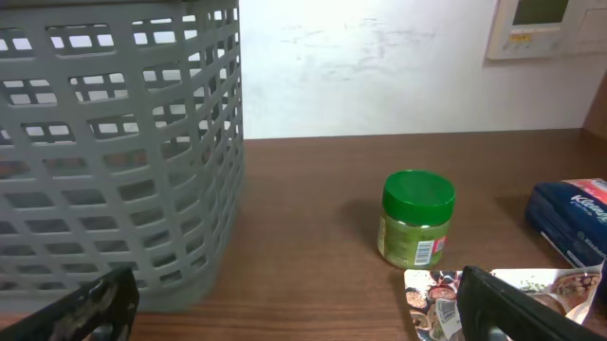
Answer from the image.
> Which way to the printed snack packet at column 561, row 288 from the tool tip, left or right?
Right
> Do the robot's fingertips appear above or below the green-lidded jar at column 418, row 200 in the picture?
Below
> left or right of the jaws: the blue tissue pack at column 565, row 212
Right
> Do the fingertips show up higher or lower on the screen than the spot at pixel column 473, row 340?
Higher
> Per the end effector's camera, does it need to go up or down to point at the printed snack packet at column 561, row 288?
Down
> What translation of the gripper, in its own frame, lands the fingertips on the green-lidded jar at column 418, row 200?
104 millimeters right, 68 millimeters down, 168 millimeters forward
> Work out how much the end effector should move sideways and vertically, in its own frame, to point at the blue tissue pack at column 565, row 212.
268 millimeters right, 98 millimeters down
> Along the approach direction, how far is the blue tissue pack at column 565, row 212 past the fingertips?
194 millimeters
